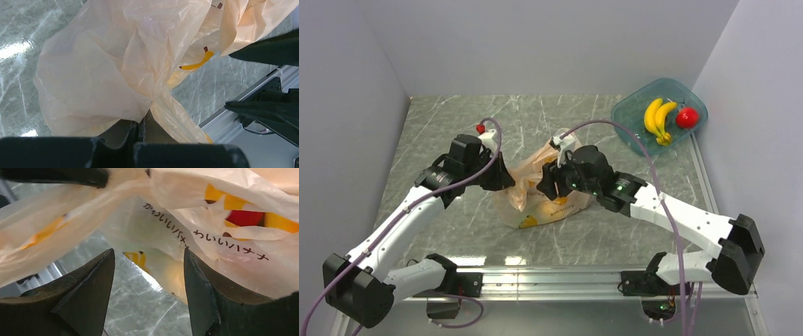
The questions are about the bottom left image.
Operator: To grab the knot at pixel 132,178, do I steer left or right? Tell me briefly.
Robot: To center on the knot at pixel 132,178, the arm must translate left.
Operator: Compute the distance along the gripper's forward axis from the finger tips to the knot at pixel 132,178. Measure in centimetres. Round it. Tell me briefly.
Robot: The approach depth from the fingertips to the knot at pixel 132,178 is about 7 centimetres.
